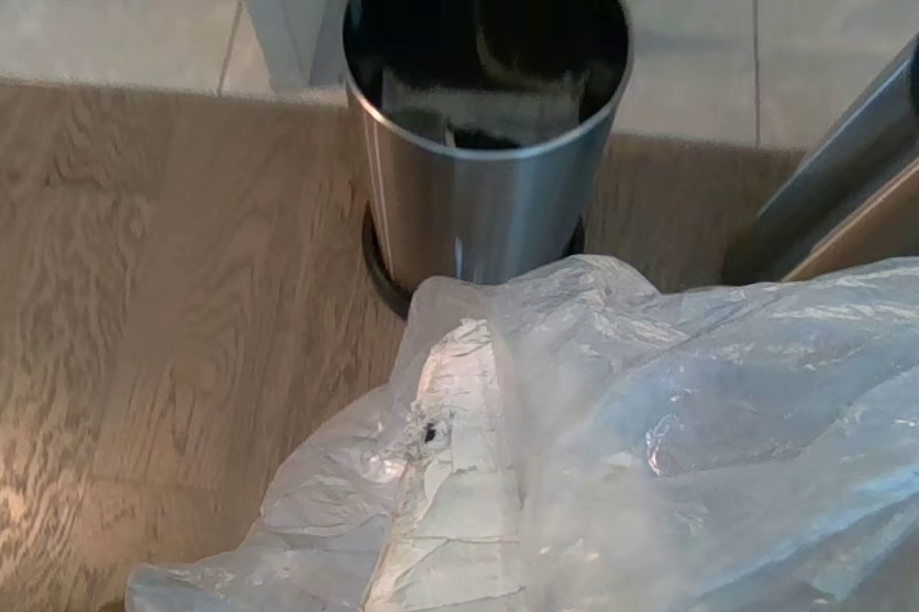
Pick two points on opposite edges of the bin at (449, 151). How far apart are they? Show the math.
True size ≈ 16.6 cm
Edges: (366, 151), (601, 151)
Apparent size = 601 − 366 = 235 px
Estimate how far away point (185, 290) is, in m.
0.76
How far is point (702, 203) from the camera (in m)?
0.79
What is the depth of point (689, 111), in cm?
82.2
